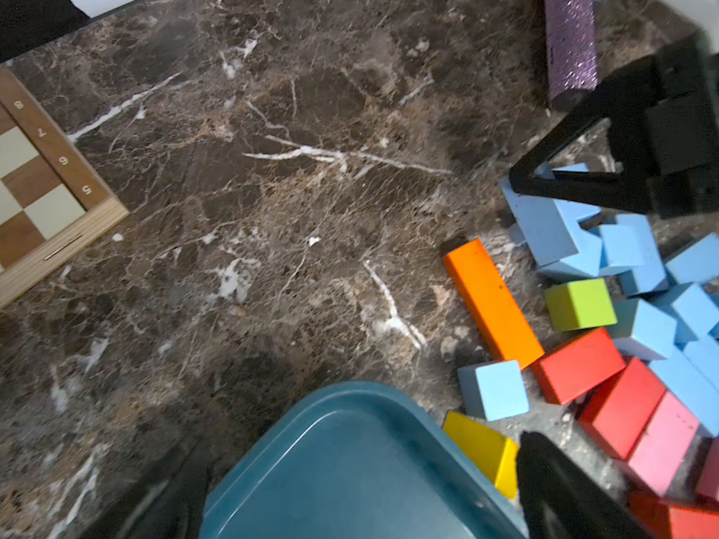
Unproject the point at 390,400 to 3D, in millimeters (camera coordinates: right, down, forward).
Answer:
(16, 61, 190)

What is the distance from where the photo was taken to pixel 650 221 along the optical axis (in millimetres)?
317

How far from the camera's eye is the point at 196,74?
29.1cm

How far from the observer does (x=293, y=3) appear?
1.061 ft

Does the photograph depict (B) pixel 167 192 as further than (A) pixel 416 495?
Yes

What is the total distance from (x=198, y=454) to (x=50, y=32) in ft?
1.25

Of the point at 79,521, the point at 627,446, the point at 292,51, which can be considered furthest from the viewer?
the point at 292,51

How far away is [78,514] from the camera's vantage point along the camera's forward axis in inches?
8.47

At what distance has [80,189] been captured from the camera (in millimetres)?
227

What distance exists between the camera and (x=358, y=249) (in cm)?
27.5

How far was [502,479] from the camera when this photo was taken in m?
0.23

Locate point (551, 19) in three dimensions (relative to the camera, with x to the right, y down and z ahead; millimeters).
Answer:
(182, -223, 331)

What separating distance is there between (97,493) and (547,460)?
24.8cm

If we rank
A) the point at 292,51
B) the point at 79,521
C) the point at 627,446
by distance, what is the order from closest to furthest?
the point at 79,521 < the point at 627,446 < the point at 292,51

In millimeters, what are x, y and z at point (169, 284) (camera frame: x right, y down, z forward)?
(-130, 9, 251)

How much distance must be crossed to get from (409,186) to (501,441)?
17.9 centimetres

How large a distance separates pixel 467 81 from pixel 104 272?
32.9 cm

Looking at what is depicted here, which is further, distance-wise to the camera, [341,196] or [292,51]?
[292,51]

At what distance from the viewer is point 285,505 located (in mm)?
228

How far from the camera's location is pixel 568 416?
10.49 inches

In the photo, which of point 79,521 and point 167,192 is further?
point 167,192

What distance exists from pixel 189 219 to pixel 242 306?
7.3 centimetres

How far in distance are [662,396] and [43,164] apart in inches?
17.39
